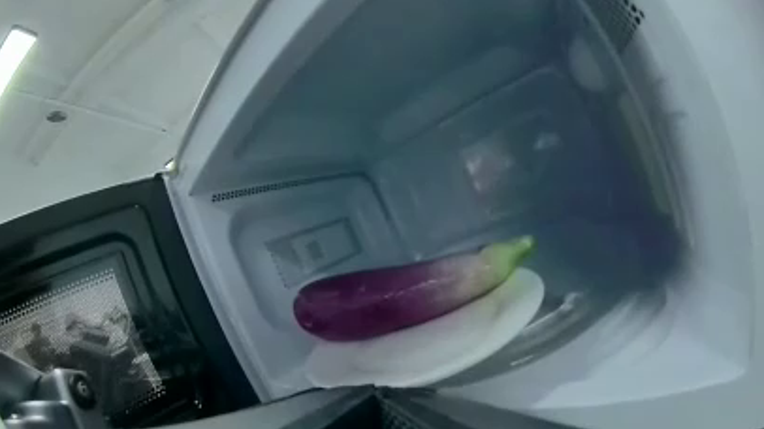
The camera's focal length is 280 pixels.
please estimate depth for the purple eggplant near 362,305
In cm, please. approximately 16.4 centimeters
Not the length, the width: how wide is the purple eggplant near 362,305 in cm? approximately 3.5 centimeters
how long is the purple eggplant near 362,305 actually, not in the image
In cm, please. approximately 13.8 centimeters
